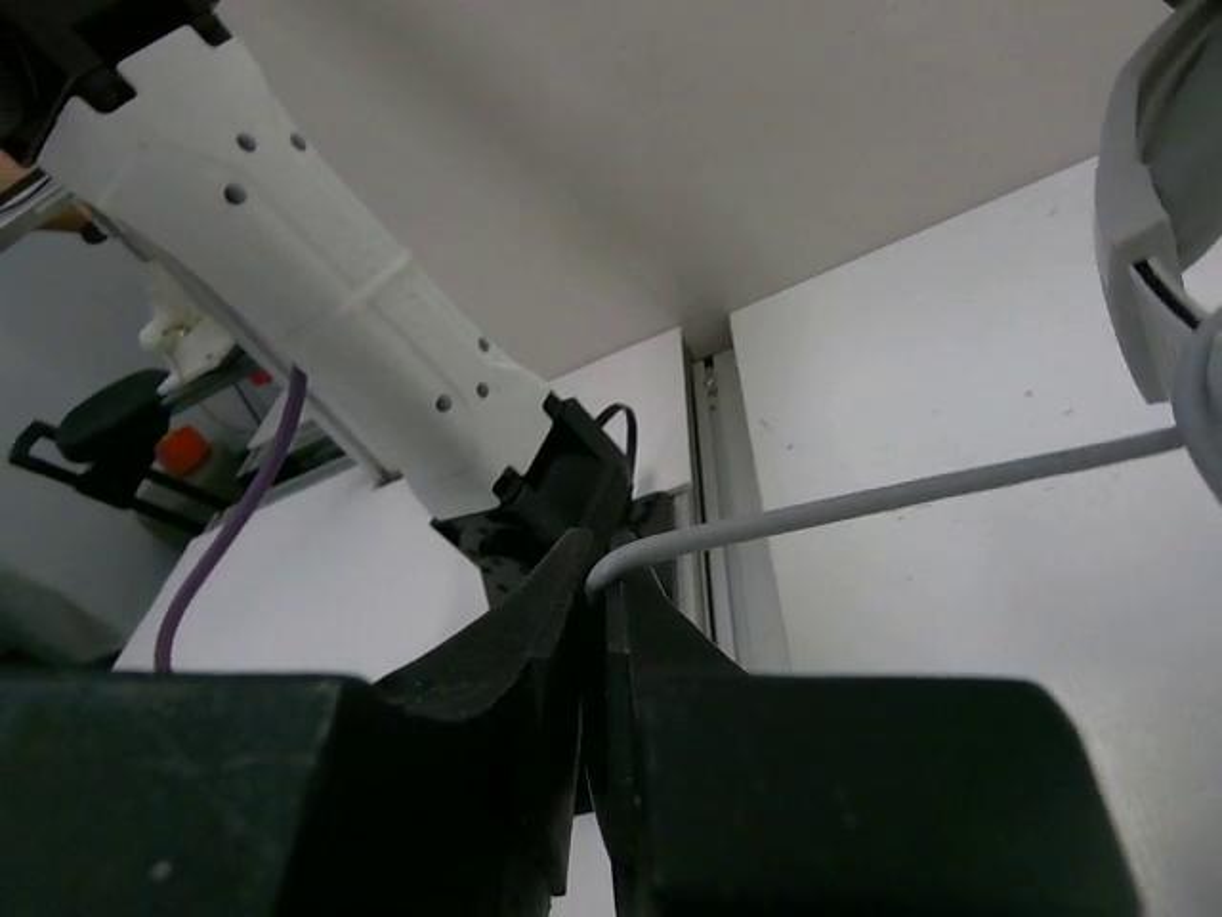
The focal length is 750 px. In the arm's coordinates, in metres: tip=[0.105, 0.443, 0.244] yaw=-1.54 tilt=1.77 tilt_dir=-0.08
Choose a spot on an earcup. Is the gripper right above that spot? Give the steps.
Earcup: pixel (1158, 230)
Where the gripper would land: below the image
Gap right in the image ≈ 0.114 m
Gap up in the image ≈ 0.021 m
Image right, in the arm's axes = (cos(yaw), sin(yaw)) = (cos(-1.54), sin(-1.54)) = (0.031, -1.000)
Image up, in the arm's axes = (-sin(yaw), cos(yaw)) = (1.000, 0.031)
Move = gap right × image right + gap up × image up = 0.114 × (0.031, -1.000) + 0.021 × (1.000, 0.031) = (0.025, -0.113) m
Target = tip + move = (0.105, 0.443) + (0.025, -0.113) = (0.130, 0.330) m
Length of the move = √(0.025² + (-0.113)²) = 0.116 m
Lined up (within 0.02 m)? 0.116 ≥ 0.02, so no
